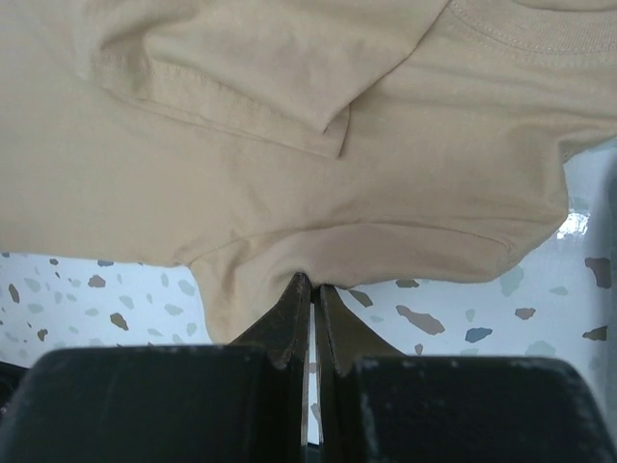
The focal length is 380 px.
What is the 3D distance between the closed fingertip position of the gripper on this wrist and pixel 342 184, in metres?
0.088

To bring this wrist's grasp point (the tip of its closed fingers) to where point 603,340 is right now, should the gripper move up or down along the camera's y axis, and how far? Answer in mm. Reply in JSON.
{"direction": "down", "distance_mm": 38}

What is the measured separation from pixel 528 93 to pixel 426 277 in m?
0.102

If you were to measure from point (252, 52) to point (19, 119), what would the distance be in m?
0.210

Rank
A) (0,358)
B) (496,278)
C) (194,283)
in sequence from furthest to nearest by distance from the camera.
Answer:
(0,358)
(194,283)
(496,278)

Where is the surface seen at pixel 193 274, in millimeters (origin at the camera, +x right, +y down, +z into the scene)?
(-87, 26, 269)

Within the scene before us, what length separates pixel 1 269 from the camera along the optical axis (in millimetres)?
357

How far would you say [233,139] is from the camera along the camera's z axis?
0.769 ft

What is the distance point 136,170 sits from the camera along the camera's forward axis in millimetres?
266

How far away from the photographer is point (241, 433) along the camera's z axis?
3.2cm

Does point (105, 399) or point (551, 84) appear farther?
point (551, 84)

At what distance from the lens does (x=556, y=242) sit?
0.195 metres

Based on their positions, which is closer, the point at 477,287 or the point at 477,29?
the point at 477,29

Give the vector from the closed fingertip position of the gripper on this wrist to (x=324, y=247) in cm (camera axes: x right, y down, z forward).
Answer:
(0.6, -1.3, 5.5)

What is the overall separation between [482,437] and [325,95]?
185 mm

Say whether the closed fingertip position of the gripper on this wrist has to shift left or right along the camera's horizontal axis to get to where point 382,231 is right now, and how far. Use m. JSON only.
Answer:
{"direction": "right", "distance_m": 0.039}

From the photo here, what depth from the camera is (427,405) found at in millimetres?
31

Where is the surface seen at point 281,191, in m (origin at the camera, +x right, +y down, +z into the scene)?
(-0.021, -0.028, 0.234)

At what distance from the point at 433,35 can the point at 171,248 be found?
0.713ft

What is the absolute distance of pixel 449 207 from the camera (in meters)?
0.205

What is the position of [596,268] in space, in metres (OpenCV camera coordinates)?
(0.144, 0.016, 0.192)

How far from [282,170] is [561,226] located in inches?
6.03

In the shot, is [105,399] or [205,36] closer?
[105,399]

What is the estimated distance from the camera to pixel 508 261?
0.653 ft

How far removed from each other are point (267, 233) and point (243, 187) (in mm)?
33

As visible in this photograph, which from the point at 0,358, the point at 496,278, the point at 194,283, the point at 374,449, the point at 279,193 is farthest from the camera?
the point at 0,358

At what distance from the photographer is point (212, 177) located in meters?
0.248
